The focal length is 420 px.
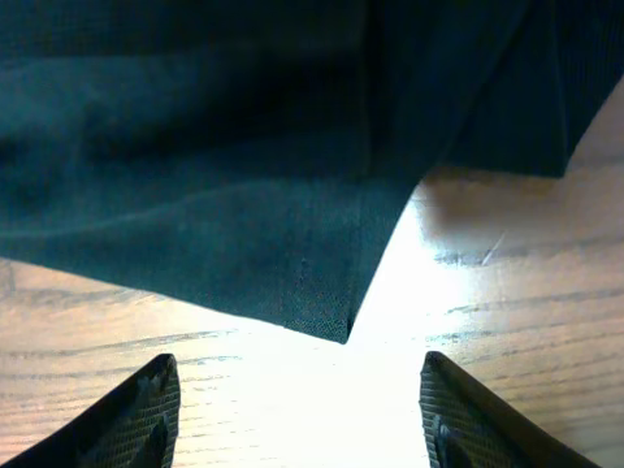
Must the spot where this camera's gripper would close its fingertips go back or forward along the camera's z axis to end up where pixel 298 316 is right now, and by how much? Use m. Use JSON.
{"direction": "forward", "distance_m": 0.034}

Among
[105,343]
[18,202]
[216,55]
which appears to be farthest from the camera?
[105,343]

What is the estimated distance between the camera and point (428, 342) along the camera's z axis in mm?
130

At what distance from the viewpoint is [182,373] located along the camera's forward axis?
5.98 inches

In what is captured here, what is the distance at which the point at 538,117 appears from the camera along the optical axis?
0.096m

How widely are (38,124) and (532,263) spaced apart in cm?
14.0

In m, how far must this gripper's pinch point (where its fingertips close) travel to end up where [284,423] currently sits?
0.070

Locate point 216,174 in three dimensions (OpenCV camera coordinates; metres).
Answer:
(-0.026, -0.016, 0.113)

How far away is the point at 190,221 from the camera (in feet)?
0.405

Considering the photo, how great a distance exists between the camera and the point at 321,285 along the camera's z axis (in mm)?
124

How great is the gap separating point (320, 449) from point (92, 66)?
0.480 ft

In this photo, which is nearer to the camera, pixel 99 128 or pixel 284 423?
pixel 99 128

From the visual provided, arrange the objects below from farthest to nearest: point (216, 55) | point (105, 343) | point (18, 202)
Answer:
point (105, 343) → point (18, 202) → point (216, 55)

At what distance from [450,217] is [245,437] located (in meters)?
0.115

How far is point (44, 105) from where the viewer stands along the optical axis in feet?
0.367

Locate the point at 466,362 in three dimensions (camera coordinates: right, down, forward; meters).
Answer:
(0.047, 0.039, 0.131)

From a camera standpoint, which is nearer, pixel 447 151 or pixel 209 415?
pixel 447 151

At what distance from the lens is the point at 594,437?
136mm

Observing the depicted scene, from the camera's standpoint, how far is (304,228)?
11.8cm

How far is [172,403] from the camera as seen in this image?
9.0 cm

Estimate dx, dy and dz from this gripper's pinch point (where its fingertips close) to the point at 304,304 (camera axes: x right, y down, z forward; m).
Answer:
(0.001, -0.013, 0.033)

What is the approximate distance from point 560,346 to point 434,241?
1.97 inches

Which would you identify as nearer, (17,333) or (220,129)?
(220,129)

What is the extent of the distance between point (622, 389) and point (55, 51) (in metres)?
0.183

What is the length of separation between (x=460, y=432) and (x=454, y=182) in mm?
59

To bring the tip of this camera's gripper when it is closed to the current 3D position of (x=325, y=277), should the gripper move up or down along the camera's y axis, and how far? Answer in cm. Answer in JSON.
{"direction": "up", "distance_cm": 2.2}

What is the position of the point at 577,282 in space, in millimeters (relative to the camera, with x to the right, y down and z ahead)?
(71, 13, 114)
